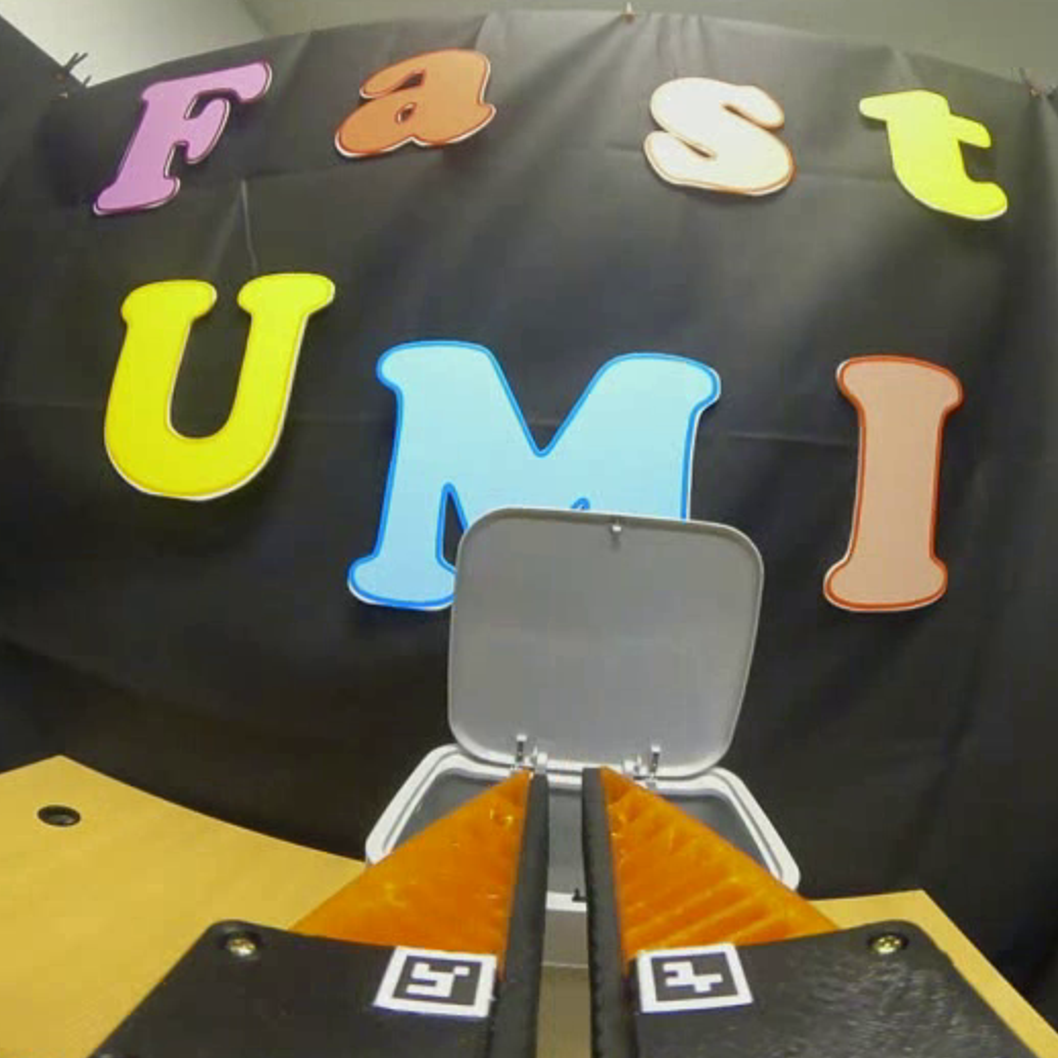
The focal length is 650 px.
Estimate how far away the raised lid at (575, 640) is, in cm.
41.7
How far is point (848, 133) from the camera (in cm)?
66.3
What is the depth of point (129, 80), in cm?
68.2
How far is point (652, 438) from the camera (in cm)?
62.0
